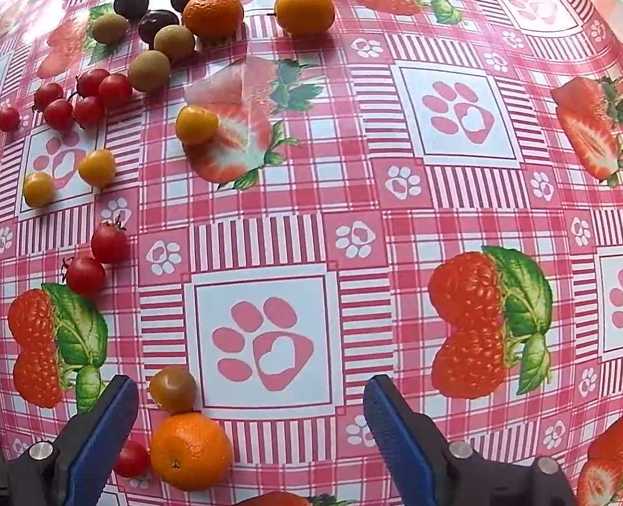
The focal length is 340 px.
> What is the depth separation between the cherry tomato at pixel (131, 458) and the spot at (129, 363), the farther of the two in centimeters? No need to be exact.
2 centimetres
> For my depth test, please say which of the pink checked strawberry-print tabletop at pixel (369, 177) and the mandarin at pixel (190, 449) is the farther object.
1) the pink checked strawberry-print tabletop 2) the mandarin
1
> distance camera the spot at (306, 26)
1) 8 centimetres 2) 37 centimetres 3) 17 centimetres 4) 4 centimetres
3
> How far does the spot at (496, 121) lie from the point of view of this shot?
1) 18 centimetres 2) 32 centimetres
1
